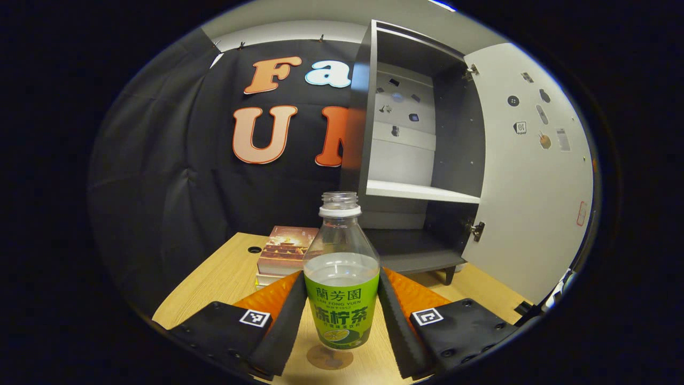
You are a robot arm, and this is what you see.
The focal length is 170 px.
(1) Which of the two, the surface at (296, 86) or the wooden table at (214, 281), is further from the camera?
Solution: surface at (296, 86)
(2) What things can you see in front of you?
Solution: I can see a bottle with a green label, some books, an open cabinet, a wooden table and big letters on a black cloth.
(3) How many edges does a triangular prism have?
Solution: Nine
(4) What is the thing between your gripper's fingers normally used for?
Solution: Holding a drink
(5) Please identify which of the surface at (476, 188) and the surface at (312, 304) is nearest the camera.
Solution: surface at (312, 304)
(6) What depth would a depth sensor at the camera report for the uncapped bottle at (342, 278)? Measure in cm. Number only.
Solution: 10.5
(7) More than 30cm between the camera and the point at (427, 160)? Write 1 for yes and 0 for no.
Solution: 1
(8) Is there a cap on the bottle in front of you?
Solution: No, its top is open.
